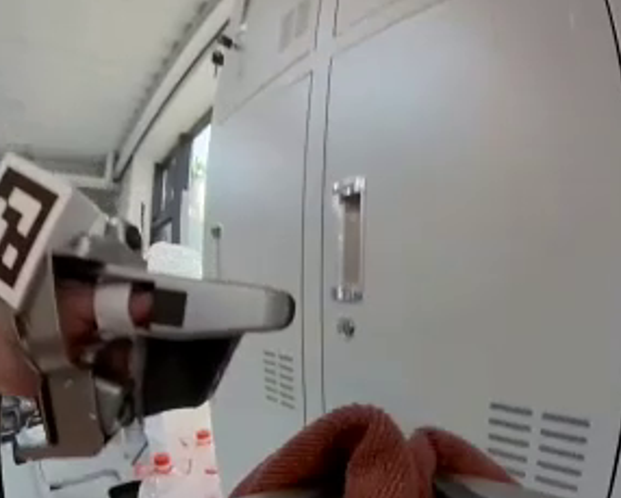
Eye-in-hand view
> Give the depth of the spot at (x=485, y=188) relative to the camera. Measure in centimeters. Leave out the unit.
20.1
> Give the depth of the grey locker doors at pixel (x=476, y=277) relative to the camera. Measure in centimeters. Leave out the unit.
19.9
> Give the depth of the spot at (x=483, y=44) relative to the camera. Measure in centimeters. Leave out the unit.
21.0
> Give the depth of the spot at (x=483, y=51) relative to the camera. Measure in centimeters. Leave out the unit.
21.0
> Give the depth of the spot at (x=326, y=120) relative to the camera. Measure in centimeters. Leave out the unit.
34.3
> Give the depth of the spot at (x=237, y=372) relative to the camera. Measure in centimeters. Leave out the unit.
46.3
